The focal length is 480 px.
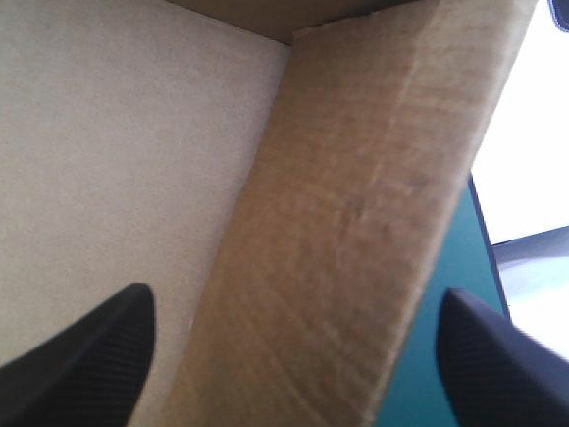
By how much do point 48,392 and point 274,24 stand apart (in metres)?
0.133

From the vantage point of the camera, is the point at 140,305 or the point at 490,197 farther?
the point at 490,197

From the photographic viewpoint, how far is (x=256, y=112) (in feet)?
0.608

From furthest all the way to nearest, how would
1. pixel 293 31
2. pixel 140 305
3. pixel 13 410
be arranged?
pixel 293 31
pixel 140 305
pixel 13 410

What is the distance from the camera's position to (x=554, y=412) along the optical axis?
0.237 feet

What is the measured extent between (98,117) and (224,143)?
0.049m

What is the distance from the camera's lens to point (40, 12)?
0.603 ft

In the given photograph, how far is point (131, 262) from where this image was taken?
193 mm

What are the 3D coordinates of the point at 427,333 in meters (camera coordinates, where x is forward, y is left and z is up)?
(0.197, -0.057, -0.048)

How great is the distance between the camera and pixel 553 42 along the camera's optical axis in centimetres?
19.3

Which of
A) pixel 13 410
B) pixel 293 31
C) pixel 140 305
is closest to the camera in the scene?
pixel 13 410

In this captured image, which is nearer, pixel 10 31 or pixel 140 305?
pixel 140 305

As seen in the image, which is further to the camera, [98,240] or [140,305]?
[98,240]

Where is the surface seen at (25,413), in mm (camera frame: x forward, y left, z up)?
(68, 35, -27)

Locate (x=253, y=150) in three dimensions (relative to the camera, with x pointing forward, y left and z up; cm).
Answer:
(18.7, 1.2, 2.4)

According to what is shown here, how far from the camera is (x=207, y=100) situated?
0.609 feet

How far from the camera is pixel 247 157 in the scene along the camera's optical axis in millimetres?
187

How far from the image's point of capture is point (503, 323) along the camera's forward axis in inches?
3.94

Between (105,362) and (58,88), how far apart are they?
13.1cm

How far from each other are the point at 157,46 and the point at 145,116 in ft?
0.088

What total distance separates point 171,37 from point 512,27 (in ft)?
0.440

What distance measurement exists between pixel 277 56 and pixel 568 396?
5.80 inches

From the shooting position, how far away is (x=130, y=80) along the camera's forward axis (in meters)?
0.185
